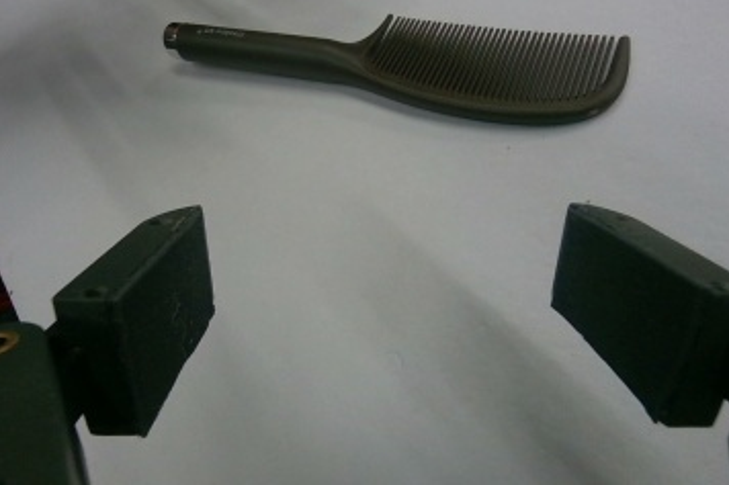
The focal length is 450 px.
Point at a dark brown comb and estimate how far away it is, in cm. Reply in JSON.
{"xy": [410, 62], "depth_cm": 19.4}
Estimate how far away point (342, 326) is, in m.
0.149
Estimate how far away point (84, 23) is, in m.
0.307
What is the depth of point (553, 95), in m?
0.167
